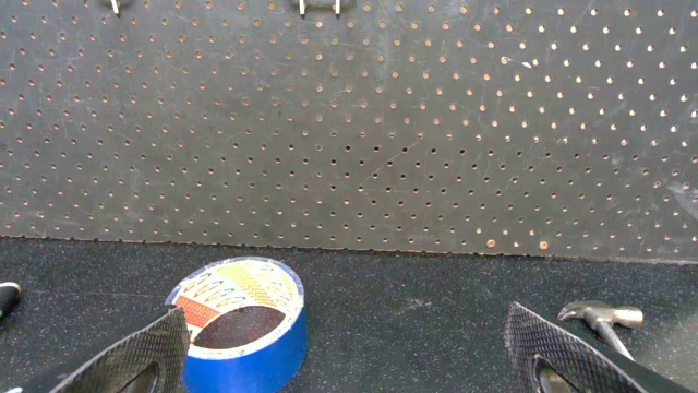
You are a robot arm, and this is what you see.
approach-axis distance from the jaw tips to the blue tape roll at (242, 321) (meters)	0.129
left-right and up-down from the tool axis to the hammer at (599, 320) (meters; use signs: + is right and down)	[0.183, 0.128]
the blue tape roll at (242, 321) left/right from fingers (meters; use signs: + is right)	-0.086
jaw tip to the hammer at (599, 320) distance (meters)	0.253
